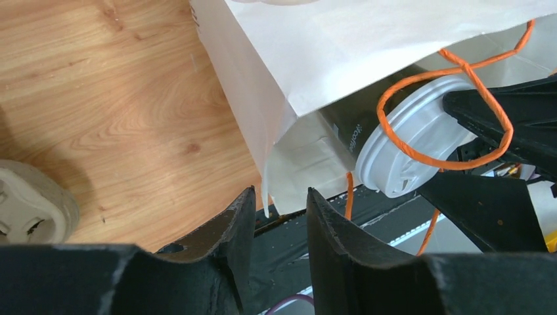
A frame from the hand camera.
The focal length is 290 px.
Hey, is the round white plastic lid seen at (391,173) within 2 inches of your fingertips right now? no
